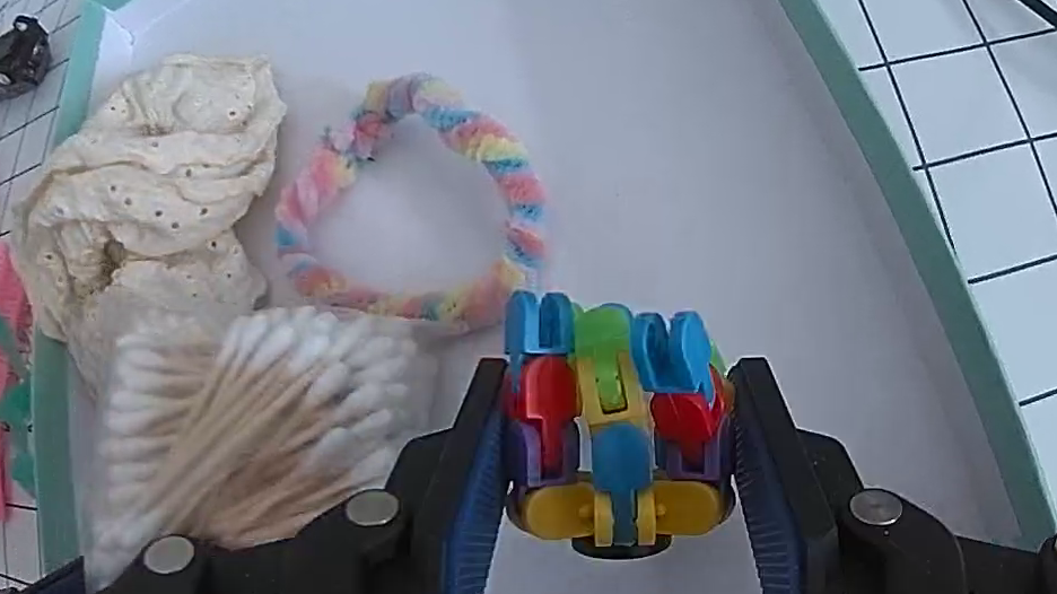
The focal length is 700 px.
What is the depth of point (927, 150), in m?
0.153
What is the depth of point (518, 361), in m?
0.105
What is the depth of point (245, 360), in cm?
11.9
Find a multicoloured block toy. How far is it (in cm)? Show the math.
Position in the image: (630, 380)
Edges: (506, 424), (731, 424)
Apparent span = 731 - 506 = 225 px
Physical span ~ 3.4 cm
Distance from the camera = focal length * physical span / apparent span = 700 * 3.4 / 225 = 10.6 cm
